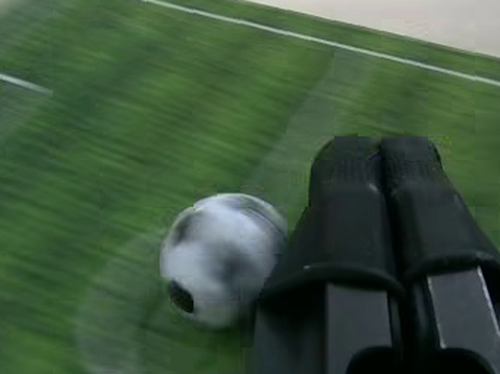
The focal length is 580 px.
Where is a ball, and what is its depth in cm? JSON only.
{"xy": [222, 247], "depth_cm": 10.2}
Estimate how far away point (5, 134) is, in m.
0.15
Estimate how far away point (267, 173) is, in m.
0.14
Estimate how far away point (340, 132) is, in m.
0.14
